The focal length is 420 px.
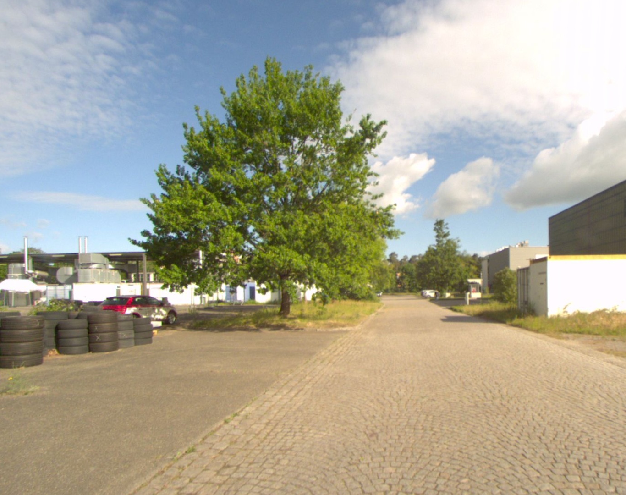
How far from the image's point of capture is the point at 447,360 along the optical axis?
8818 mm

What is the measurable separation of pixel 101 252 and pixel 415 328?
2118 inches

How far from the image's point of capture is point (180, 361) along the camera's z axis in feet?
34.1

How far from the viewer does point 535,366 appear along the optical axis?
758 centimetres

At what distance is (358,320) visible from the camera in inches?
810

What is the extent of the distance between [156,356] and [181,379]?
3714mm

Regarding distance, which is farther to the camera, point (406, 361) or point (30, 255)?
point (30, 255)

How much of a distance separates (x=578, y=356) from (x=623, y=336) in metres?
3.86

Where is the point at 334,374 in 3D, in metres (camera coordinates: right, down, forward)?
(0.47, 2.56, 8.20)

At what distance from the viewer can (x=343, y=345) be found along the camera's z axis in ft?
42.0

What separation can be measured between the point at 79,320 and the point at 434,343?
10042mm

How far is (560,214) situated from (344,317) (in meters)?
38.5

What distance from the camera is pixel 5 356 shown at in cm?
900

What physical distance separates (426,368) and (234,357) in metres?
5.00

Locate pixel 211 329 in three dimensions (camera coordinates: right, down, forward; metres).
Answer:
(-4.11, 3.51, 18.25)

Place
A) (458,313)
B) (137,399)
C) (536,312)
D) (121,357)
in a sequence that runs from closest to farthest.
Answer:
1. (137,399)
2. (121,357)
3. (536,312)
4. (458,313)

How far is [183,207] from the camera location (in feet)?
51.2

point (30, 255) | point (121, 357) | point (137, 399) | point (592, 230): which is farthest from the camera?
point (30, 255)

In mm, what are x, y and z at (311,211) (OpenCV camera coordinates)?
(133, -1724, 21341)

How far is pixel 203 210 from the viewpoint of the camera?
638 inches

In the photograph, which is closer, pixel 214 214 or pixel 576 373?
pixel 576 373

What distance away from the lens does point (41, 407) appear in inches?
248

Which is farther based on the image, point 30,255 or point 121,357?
point 30,255
